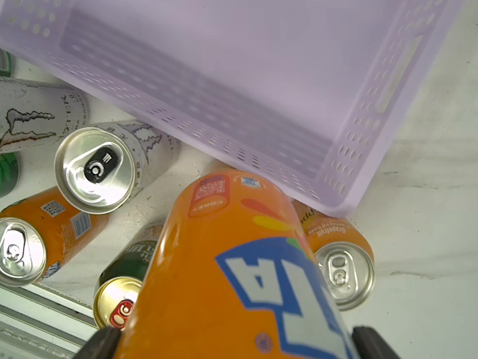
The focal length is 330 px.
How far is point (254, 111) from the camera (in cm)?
34.8
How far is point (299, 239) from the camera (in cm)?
10.5
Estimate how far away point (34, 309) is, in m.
0.391
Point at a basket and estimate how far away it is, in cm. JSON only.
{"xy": [247, 3], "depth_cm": 33.4}
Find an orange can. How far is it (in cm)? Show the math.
Pixel: (40, 231)
Edge pixels: (13, 204), (64, 263)
Apparent span = √((64 − 13)² + (263 − 204)²) = 78 px
True span ≈ 6.0 cm
Distance from the camera = focal length × true span / apparent span = 330 × 6.0 / 78 = 25.4 cm
